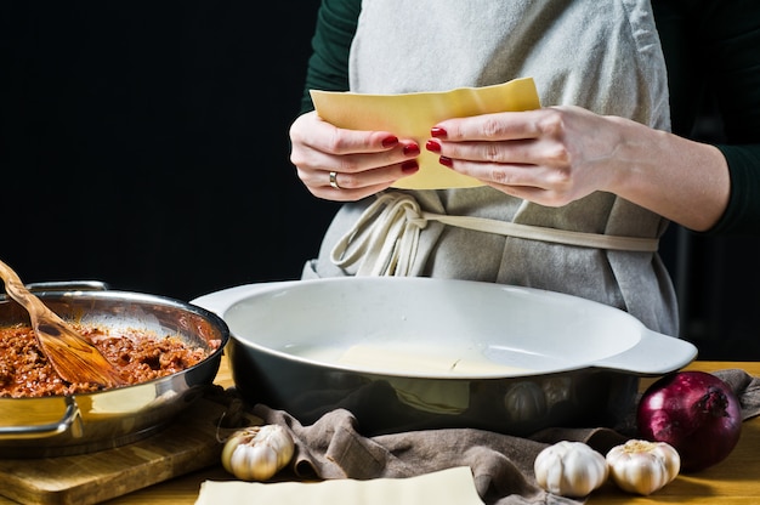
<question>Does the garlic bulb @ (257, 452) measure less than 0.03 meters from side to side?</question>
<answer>no</answer>
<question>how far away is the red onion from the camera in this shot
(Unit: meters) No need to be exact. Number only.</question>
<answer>1.3</answer>
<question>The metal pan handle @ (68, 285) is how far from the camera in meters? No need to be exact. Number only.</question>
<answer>1.5</answer>
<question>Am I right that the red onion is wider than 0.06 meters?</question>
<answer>yes</answer>
